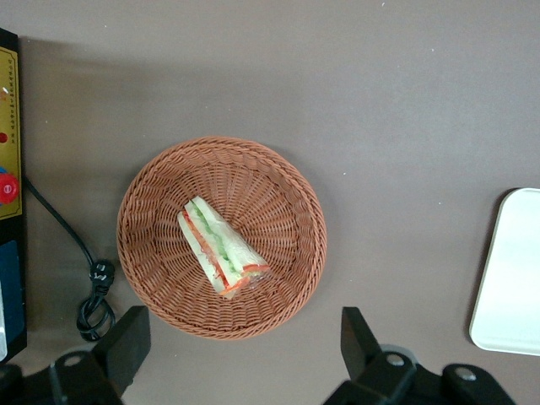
how far is the sandwich at (221, 248) from the basket at (289, 192) in real life
Roughly is fine. Write numbers in words. thirteen centimetres
The basket at (289, 192): how wide? Roughly is fine. Write numbers in words. twenty-nine centimetres
